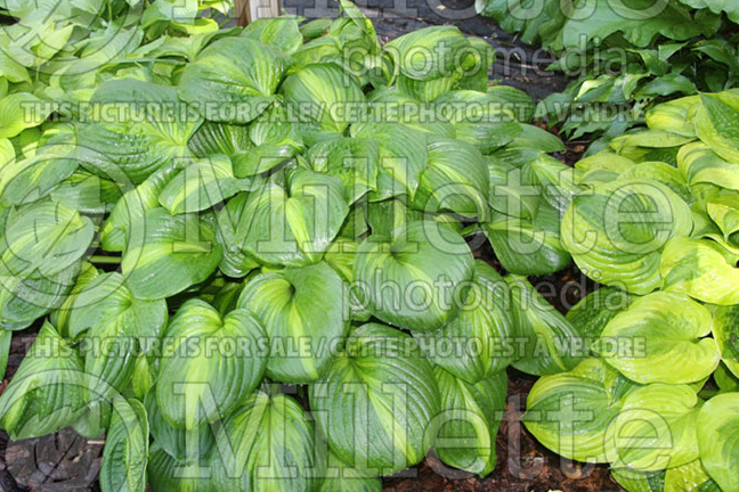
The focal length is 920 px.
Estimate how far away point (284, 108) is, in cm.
160.6
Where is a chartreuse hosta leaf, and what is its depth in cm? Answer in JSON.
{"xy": [378, 400], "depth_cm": 135.9}
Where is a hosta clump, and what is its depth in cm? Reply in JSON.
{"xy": [278, 268], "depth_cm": 146.1}
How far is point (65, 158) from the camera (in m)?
1.547
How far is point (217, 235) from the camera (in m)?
1.502
